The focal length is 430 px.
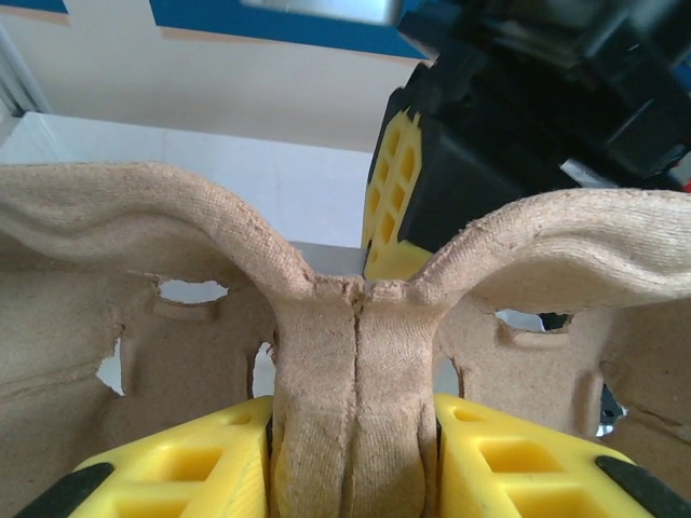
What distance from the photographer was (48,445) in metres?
0.104

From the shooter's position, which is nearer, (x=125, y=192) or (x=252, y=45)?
(x=125, y=192)

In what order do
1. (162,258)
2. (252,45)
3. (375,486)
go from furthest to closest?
(252,45) → (162,258) → (375,486)

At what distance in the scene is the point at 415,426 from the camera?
7.3cm

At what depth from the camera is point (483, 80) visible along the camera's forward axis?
113mm

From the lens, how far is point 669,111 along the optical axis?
9.3 centimetres

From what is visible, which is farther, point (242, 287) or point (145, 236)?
point (242, 287)

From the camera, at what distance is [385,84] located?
1.931 feet

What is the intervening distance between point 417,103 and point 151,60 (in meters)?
0.576

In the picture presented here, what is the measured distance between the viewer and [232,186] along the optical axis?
568 millimetres

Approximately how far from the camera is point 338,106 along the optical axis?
621 millimetres

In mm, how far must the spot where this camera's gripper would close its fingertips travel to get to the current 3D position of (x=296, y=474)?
24

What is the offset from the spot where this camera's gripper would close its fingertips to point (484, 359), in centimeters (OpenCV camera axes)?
(3.1, -1.1, 0.7)

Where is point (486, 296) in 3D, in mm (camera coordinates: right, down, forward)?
(32, 9, 98)

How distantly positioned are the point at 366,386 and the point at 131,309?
2.79 inches

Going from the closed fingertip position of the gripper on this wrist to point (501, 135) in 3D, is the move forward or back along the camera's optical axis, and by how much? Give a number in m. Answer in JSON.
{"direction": "forward", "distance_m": 0.028}

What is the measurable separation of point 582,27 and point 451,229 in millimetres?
60

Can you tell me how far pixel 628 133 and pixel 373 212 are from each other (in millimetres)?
89

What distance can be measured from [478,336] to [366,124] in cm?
58.9

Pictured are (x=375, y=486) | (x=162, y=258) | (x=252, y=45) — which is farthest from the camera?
(x=252, y=45)

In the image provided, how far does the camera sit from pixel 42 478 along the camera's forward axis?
10.2cm

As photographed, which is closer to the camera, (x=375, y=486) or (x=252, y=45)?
(x=375, y=486)

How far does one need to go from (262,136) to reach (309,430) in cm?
65.7

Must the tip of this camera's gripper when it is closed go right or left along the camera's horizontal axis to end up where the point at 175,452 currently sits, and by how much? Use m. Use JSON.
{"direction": "left", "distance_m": 0.030}

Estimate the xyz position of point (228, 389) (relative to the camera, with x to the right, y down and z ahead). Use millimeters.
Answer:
(-29, 33, 106)

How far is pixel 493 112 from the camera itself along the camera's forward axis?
118 mm

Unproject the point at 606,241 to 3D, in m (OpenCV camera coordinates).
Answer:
(0.046, -0.003, 0.074)
